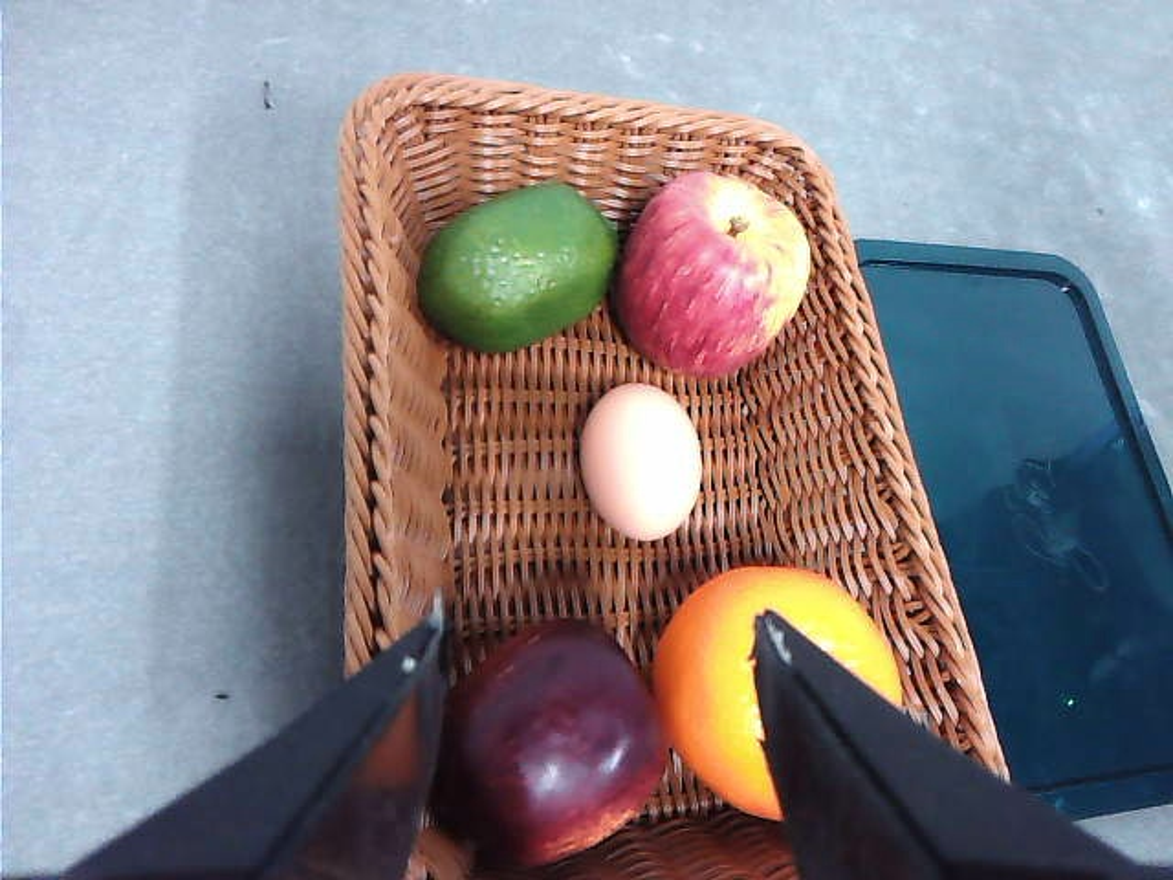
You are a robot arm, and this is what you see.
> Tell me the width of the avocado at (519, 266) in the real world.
Maybe 5.3 centimeters.
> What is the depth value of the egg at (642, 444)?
Around 29.2 centimeters.
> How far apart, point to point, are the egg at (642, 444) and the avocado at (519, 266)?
The distance is about 7.6 centimeters.
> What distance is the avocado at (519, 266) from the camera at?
That's 29.0 centimeters.
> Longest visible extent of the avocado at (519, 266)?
Around 7.7 centimeters, longest side.
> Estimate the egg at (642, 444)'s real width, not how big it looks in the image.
Maybe 4.3 centimeters.
